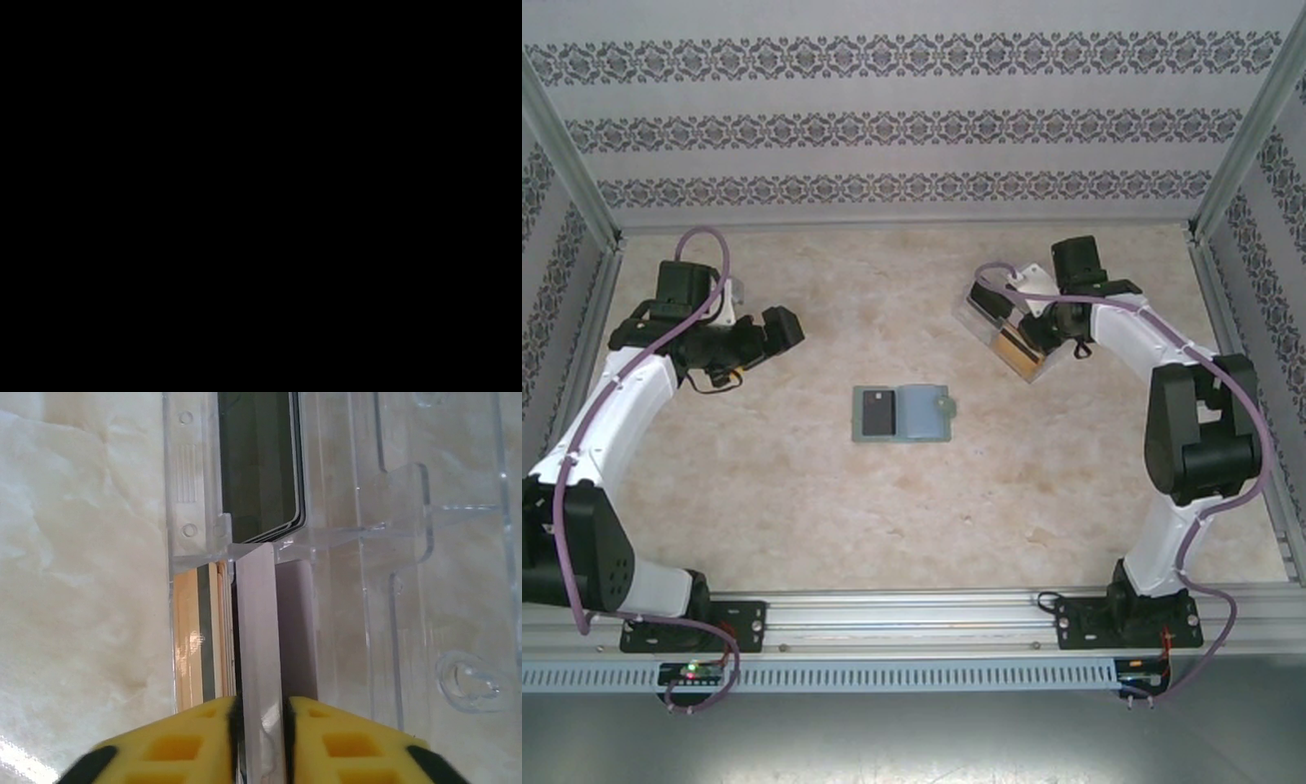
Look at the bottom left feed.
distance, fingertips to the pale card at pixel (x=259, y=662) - 1.8 centimeters.
